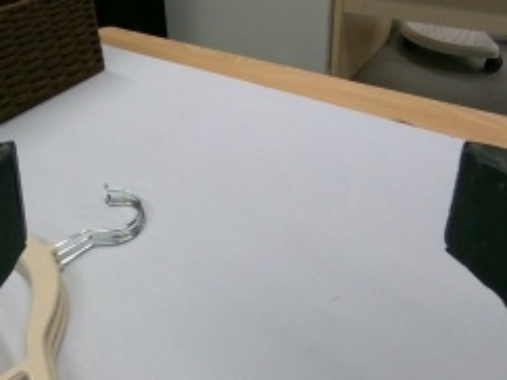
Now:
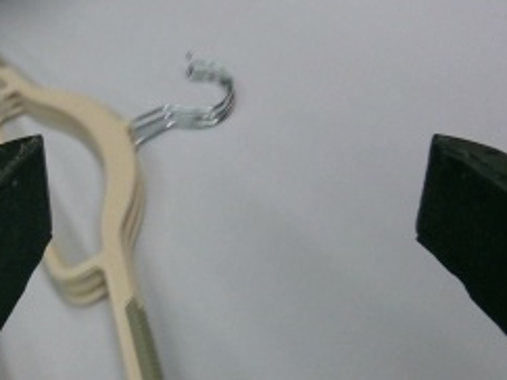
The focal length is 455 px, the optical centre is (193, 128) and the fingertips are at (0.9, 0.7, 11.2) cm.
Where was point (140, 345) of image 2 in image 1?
out of view
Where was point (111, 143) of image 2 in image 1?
[38, 263]
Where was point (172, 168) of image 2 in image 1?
[92, 281]
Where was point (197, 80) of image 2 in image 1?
[114, 205]
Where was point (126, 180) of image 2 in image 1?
[50, 294]
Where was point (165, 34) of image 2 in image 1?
[87, 170]
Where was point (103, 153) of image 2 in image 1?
[31, 273]
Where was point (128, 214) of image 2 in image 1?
[51, 323]
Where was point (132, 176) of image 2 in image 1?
[55, 290]
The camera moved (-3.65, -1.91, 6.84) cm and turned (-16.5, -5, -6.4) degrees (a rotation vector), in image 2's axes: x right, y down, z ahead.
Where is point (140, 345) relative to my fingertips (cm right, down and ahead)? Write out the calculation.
In image 1: out of view, so can't triangulate
Depth by eye ≈ 20.1 cm
Right of the camera = (x - centre x) · depth / focal length = (140 - 193) · 20.1 / 455 = -2.3 cm
Down from the camera = (y - centre y) · depth / focal length = (345 - 128) · 20.1 / 455 = 9.6 cm
Offset = (right, down, depth) - fingertips = (-2.3, 9.6, 20.1) - (0.9, 0.7, 11.2) = (-3.2, 8.9, 8.9) cm
If I closed now, would that point be between the fingertips? no
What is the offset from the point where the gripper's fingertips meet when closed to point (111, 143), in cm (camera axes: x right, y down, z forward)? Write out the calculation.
In image 1: (38, 263)
Lens distortion: small
Corrected for the turn = (38, 263) rotated by (16.5, 5, 6.4) degrees = (80, 112)
Parallax in x = 80 - 111 = -31 px
Pixels from centre = 80 - 193 = -113 px
Depth = (focal length · move right - pixels from centre · move ahead) / parallax = (455 · (-3.65) - (-113) · 6.84) / (-31) = (-1660.75 - (-772.92)) / (-31) = -887.83 / (-31) = 28.6 cm
Right of the camera = (x - centre x) · depth / focal length = (111 - 193) · 28.6 / 455 = -5.2 cm
Down from the camera = (y - centre y) · depth / focal length = (143 - 128) · 28.6 / 455 = 0.9 cm
Offset = (right, down, depth) - fingertips = (-5.2, 0.9, 28.6) - (0.9, 0.7, 11.2) = (-6.1, 0.2, 17.4) cm
If I closed now, would that point be between the fingertips? no
